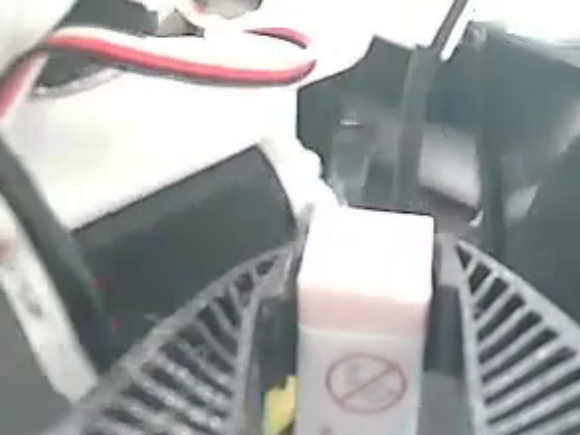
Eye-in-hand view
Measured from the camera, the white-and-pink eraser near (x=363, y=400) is 12.8 cm away.
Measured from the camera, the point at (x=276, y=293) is 11.5 cm away.
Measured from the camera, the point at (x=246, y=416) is 9.9 cm away.
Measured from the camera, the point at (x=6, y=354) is 51.3 cm away.
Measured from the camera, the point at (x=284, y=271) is 12.1 cm away.
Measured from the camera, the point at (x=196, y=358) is 10.4 cm away.
